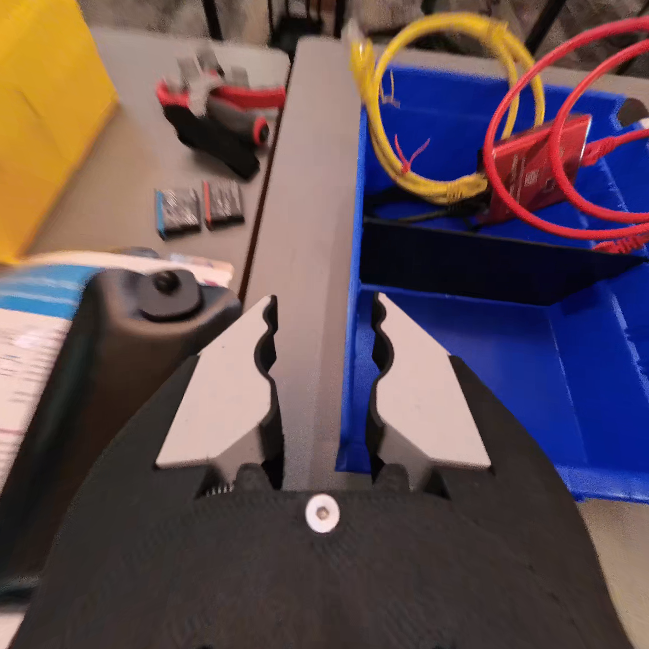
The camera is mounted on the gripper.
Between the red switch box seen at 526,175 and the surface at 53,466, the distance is 0.369 meters.
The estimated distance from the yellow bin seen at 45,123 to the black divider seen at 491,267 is 0.432 meters.
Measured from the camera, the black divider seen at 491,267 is 0.207 meters away.
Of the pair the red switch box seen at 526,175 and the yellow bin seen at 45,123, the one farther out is the yellow bin.
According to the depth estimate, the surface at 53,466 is 0.161 meters from the camera.
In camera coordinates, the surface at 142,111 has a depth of 0.355 meters.
